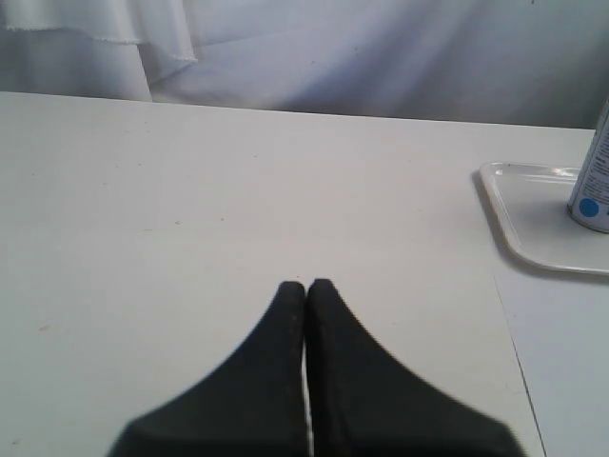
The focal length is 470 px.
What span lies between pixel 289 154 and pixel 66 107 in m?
0.348

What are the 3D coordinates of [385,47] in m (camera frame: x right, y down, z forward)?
(0.138, -0.266, 0.781)

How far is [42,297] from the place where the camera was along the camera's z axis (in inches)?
14.40

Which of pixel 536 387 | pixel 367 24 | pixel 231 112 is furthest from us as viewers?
pixel 367 24

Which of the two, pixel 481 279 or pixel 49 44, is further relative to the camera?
pixel 49 44

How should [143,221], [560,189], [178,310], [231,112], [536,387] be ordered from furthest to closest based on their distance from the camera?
1. [231,112]
2. [560,189]
3. [143,221]
4. [178,310]
5. [536,387]

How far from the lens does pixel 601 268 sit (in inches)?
16.13

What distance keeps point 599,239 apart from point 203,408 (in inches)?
18.71

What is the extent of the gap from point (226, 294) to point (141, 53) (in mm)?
586

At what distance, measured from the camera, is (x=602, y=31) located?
0.773m

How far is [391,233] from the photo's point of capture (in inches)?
17.43

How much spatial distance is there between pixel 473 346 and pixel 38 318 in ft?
1.040

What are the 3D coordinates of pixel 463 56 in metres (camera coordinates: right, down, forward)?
(0.271, -0.253, 0.795)

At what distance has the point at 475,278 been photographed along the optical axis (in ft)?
1.295

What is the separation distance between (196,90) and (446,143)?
46.4 cm

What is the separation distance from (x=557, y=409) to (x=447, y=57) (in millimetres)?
631

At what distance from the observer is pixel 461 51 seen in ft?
2.595

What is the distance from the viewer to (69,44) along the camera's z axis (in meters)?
0.778

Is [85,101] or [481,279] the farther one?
[85,101]

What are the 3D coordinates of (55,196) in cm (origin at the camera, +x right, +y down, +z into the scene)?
(-25.2, -1.1, 48.1)

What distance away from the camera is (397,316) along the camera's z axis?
358mm

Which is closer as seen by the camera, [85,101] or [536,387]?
[536,387]

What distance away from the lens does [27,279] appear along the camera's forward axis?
15.00 inches
